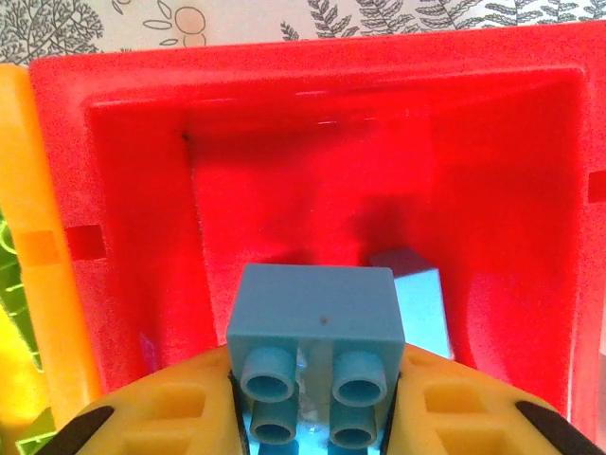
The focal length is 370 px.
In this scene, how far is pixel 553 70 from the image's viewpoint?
77mm

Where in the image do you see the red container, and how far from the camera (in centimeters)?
[142,190], 9.6 centimeters

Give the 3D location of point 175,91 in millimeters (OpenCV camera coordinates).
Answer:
(-25, -27, 72)

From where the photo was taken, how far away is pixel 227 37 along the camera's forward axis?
140mm

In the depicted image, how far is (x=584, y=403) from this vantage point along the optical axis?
0.094 m

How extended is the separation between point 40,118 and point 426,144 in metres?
0.129

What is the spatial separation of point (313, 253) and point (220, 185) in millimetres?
48

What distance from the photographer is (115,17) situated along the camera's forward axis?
0.135m

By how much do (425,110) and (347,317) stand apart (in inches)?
4.18

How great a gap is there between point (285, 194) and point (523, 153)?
85mm

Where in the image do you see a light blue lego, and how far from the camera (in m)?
(315, 322), 0.066 m

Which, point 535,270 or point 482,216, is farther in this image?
point 482,216

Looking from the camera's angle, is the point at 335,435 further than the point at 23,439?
No

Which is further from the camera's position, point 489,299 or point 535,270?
point 489,299

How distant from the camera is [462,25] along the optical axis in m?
0.148

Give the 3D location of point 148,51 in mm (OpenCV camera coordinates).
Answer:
(-30, -33, 69)

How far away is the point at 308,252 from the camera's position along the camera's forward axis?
156 millimetres

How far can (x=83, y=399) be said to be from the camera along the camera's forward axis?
81 mm

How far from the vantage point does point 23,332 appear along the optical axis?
0.131m
